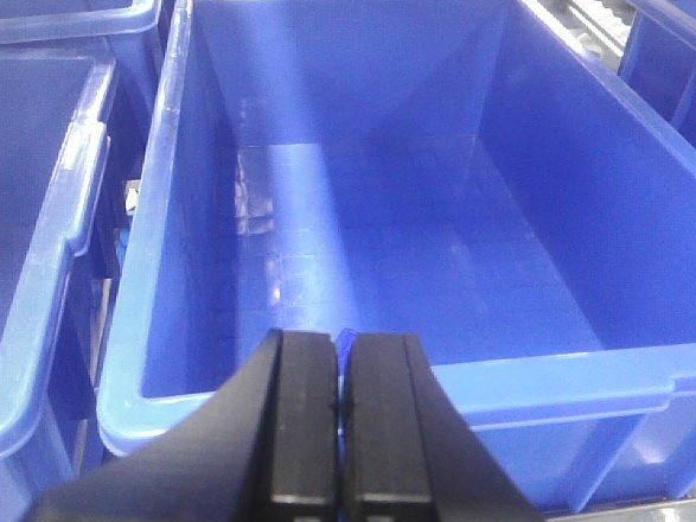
is the spot at pixel [502, 52] more distant from the lens than the spot at pixel [121, 358]
Return a boolean.
Answer:
true
How far is the spot at pixel [642, 81] beyond the spot at pixel [126, 81] as seen from the camera?
Answer:
~0.133m
Estimate the camera's range to the spot at pixel [144, 431].
Answer:
~0.228m
